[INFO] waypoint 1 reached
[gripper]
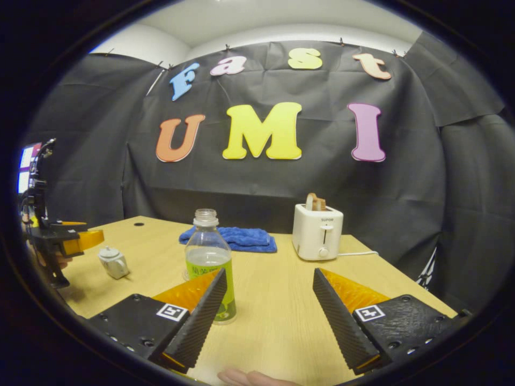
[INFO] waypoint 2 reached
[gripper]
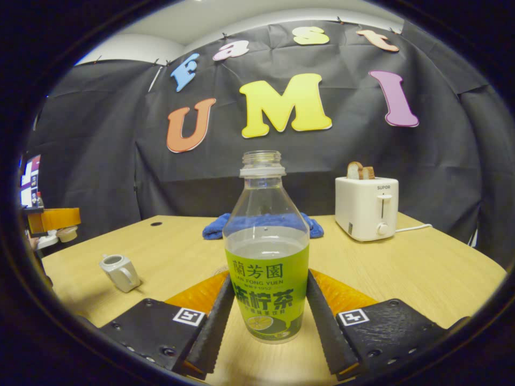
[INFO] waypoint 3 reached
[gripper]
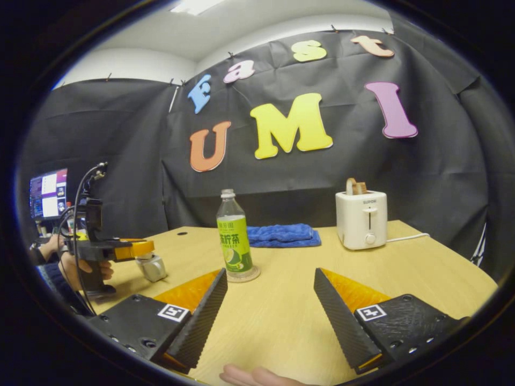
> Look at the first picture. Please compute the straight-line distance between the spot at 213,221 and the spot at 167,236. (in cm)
52.8cm
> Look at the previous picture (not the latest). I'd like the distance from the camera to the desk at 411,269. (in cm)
19.6cm
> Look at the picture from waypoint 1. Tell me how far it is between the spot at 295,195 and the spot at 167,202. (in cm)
66.7cm
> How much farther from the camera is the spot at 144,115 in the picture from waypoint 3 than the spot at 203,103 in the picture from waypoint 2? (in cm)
34.3cm
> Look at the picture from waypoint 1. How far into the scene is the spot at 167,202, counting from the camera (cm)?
87.7cm
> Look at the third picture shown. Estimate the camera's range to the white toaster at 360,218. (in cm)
38.8cm
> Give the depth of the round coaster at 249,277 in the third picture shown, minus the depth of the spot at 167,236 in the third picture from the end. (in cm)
-27.8cm
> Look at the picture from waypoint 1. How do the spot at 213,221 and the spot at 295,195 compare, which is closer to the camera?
the spot at 213,221
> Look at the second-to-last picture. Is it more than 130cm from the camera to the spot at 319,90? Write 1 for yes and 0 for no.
0
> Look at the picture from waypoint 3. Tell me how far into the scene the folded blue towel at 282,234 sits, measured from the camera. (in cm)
52.4cm
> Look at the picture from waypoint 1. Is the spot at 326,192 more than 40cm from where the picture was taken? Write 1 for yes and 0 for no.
1
